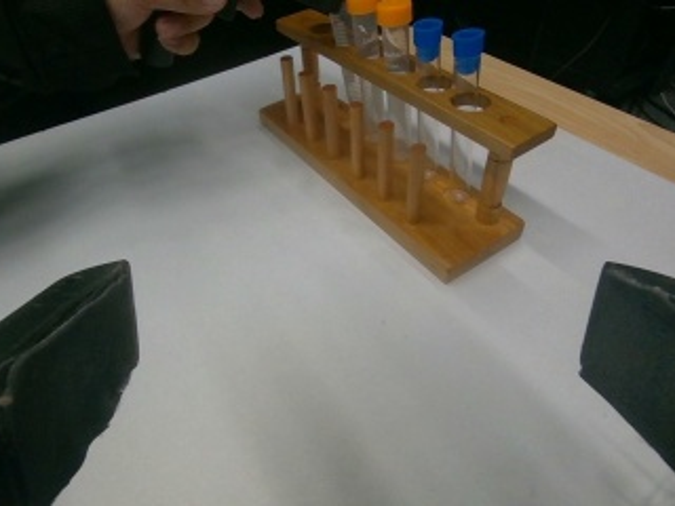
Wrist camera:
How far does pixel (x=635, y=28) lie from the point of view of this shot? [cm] 131.1
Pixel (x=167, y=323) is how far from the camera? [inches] 10.8
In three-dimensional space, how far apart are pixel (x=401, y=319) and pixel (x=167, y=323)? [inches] 5.5
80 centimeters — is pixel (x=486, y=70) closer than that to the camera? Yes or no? Yes.
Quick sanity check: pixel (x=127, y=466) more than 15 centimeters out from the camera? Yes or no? Yes.
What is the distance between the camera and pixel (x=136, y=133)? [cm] 42.5
